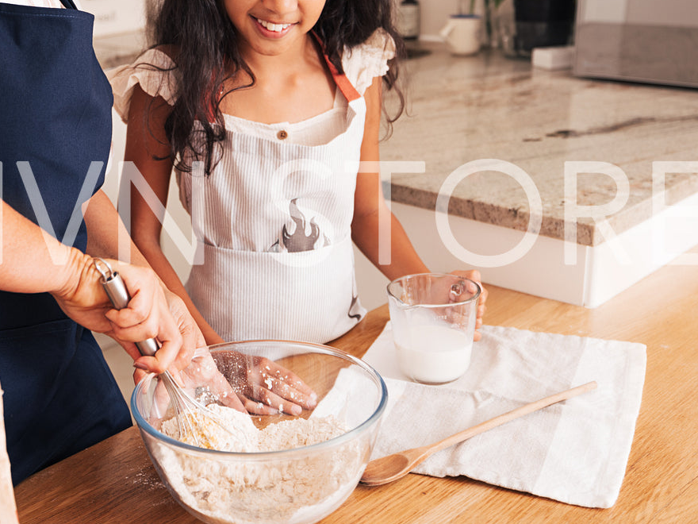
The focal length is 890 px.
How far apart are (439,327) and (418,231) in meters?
0.51

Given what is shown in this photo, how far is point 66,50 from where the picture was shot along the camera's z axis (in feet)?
2.45

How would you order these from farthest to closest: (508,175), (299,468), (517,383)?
(508,175)
(517,383)
(299,468)

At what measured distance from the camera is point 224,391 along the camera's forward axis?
32.9 inches

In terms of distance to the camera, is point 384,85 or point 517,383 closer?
point 517,383

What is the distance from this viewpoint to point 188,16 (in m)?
1.11

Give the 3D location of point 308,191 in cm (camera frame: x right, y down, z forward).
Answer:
(-6, -10, 121)

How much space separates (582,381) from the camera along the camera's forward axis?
3.18ft

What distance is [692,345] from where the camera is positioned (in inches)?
42.2

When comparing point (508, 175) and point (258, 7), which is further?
point (508, 175)

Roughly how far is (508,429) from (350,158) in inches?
19.5

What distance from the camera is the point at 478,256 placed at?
1345 millimetres

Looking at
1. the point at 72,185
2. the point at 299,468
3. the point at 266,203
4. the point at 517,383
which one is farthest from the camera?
the point at 266,203

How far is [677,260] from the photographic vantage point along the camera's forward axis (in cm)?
137

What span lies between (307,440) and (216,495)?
0.11 m

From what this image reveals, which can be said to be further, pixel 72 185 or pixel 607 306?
pixel 607 306

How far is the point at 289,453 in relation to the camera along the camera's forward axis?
2.14 feet

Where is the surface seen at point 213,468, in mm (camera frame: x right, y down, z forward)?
(-102, 156, 670)

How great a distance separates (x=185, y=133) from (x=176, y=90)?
6cm

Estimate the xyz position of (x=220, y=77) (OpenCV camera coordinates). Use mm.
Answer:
(-170, -245, 1159)

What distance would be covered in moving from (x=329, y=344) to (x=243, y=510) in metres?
0.46

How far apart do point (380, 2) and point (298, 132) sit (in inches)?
8.4

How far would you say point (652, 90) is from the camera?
2068 mm
